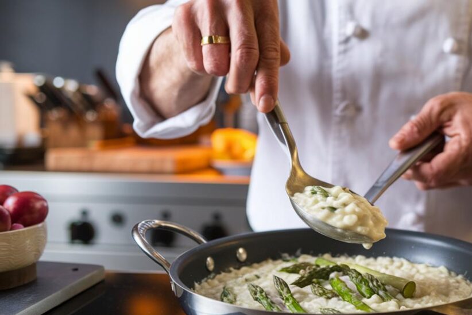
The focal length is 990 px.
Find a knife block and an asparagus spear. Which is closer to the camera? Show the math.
Knife block: pixel (80, 127), depth ≈ 189.1 cm
Asparagus spear: pixel (382, 276), depth ≈ 86.9 cm
Comparison: 86.9 < 189.1
Closer: asparagus spear
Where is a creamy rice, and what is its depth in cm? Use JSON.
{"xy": [398, 267], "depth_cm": 93.0}
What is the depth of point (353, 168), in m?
1.181
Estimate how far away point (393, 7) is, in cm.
115.1
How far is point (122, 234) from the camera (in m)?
1.695
